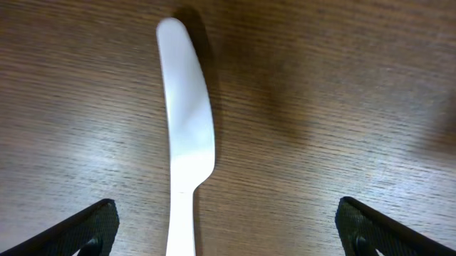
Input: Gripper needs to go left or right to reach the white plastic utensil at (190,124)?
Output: left
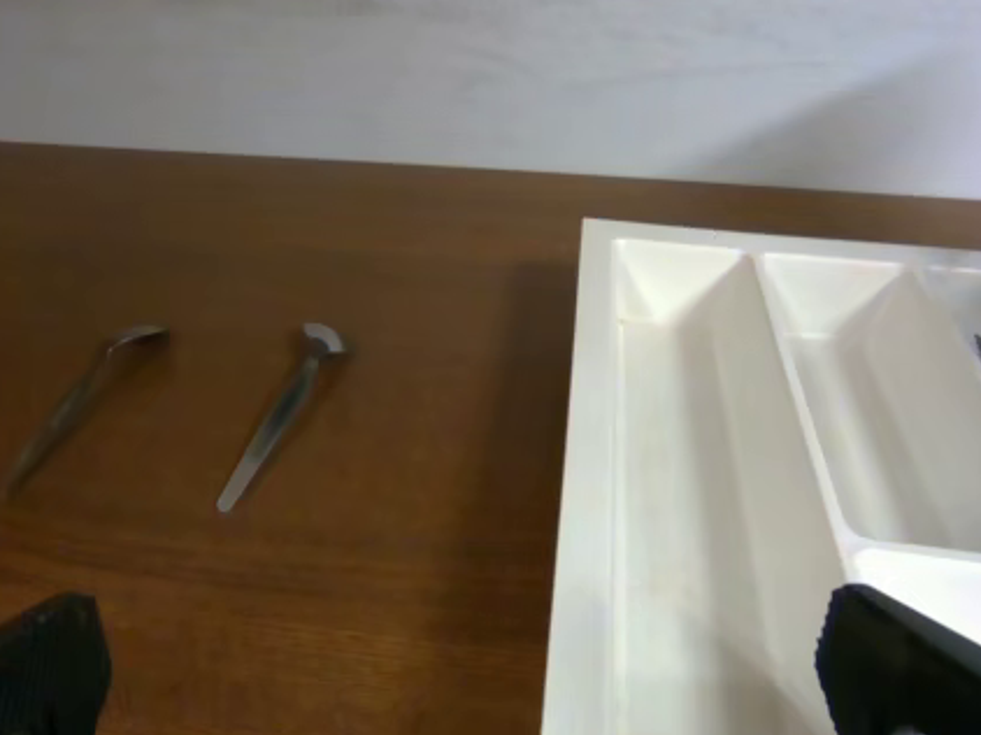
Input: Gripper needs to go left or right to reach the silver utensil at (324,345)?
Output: left
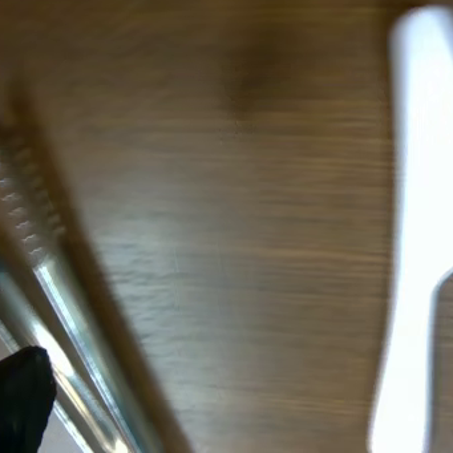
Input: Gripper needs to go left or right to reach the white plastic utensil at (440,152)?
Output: right
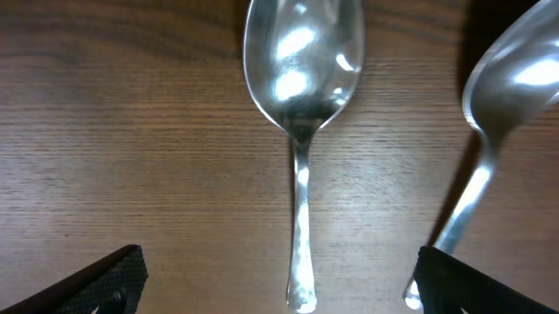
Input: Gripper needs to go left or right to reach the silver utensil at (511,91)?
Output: right
